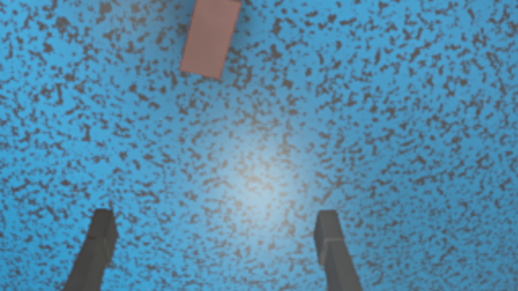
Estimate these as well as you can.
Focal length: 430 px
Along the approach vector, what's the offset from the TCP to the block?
0.193 meters.
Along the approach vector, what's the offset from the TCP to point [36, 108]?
0.229 meters.
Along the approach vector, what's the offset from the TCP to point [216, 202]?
0.230 meters.
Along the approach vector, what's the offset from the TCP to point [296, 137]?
0.232 meters.
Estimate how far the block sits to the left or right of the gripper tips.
Left: 0.009 meters.
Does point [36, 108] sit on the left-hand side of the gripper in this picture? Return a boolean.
True
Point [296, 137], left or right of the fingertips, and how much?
Right: 0.072 meters.
